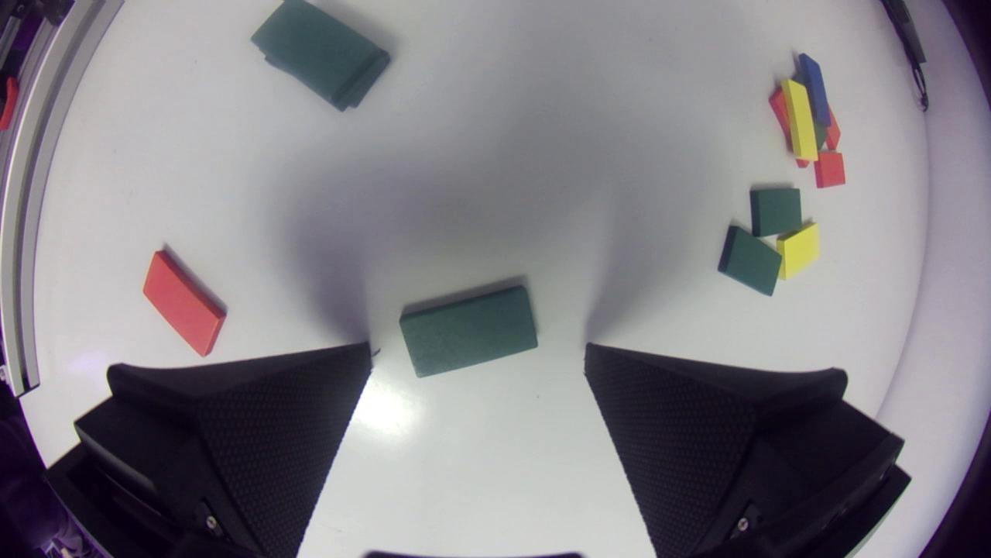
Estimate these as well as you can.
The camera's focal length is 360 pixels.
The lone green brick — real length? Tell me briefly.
I'd say 1.6 in.
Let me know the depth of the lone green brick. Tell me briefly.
I'd estimate 4.4 in.
